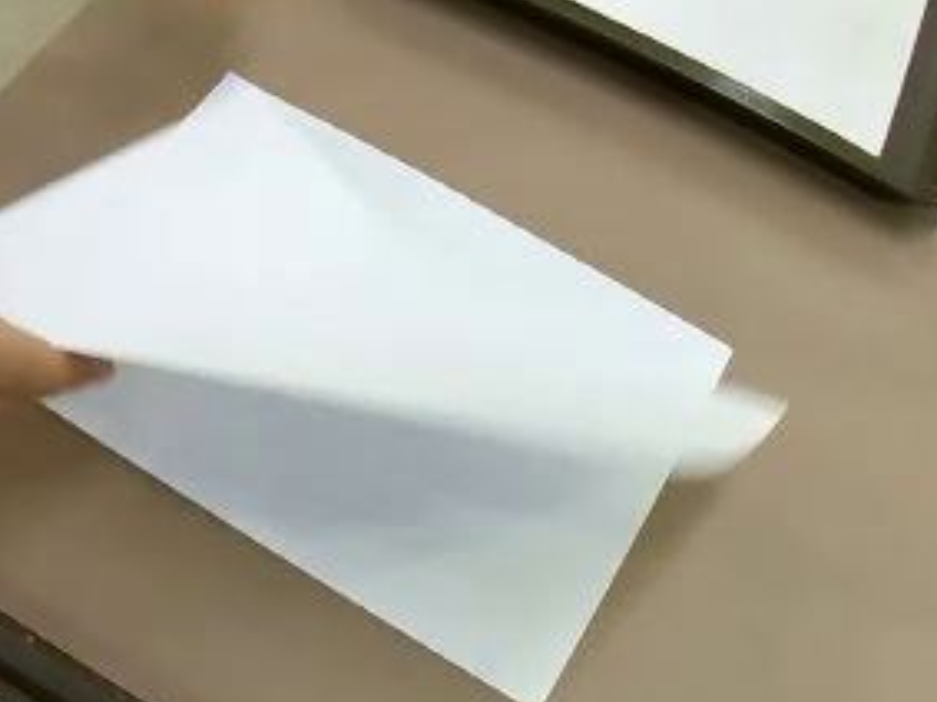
the sheet at <398, 389> length estimate	12.6in
sensor-to-sheet at <398, 389> distance	20.9in
